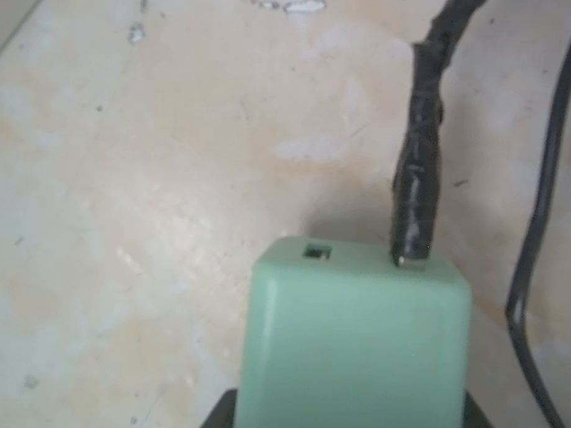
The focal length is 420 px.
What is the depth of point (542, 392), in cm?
10.0
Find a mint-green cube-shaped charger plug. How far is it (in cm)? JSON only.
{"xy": [354, 364], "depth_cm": 7.3}
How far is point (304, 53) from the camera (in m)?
0.102
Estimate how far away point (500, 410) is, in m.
0.102
